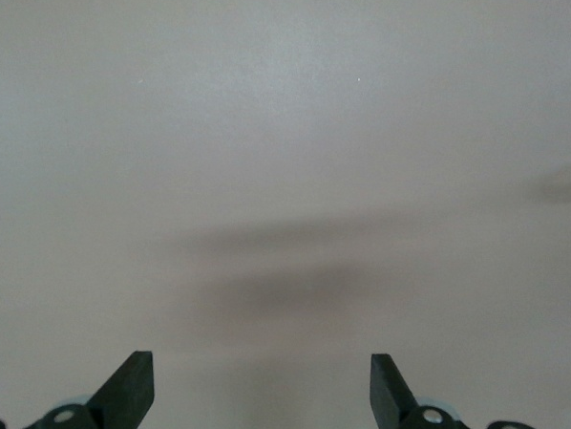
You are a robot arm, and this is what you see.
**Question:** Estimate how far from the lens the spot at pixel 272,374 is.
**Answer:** 0.552 m

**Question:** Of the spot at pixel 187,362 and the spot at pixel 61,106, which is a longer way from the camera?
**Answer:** the spot at pixel 187,362

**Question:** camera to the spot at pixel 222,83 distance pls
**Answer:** 0.463 m

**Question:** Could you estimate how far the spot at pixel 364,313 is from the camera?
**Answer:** 0.530 m

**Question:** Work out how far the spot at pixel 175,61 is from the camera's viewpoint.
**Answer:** 0.457 m

